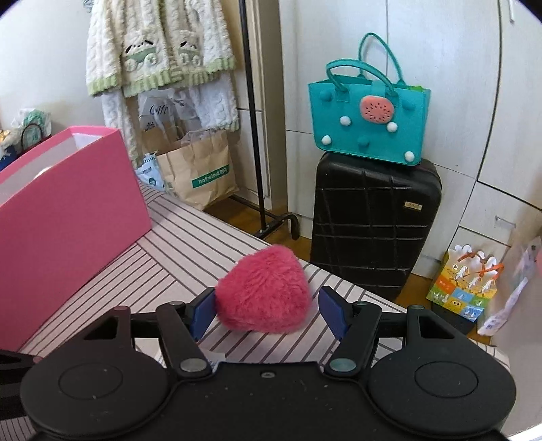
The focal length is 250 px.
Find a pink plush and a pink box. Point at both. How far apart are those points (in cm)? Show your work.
Pink plush: at (264, 294), depth ≈ 14.1 cm
Pink box: at (68, 218), depth ≈ 15.8 cm
Difference across the image ≈ 16.7 cm
Depth difference = 15.8 − 14.1 = 1.7 cm
Total distance = √(difference across the image² + depth difference²) = √(16.7² + 1.7²) = 16.8 cm
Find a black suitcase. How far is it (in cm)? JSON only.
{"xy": [375, 210], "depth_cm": 62.2}
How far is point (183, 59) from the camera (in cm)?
72.5
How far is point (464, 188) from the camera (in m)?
0.62
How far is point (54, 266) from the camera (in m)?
0.16
